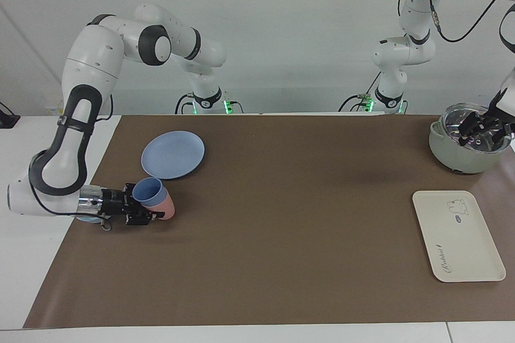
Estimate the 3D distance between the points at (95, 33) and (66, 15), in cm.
111.5
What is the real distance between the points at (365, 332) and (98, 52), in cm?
96.8
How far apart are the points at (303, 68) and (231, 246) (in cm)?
124.7
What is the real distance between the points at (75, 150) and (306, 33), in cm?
129.9
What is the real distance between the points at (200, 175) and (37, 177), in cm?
47.7
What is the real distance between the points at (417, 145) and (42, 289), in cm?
130.7
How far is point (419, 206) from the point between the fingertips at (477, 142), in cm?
31.2
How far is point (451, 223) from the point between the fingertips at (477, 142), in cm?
32.6
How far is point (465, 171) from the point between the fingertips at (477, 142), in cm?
33.5
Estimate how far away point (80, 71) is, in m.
0.685
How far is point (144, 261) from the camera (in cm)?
87.7
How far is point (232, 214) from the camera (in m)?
0.972
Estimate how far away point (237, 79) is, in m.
1.828
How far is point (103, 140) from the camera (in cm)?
114.0
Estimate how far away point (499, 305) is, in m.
0.822
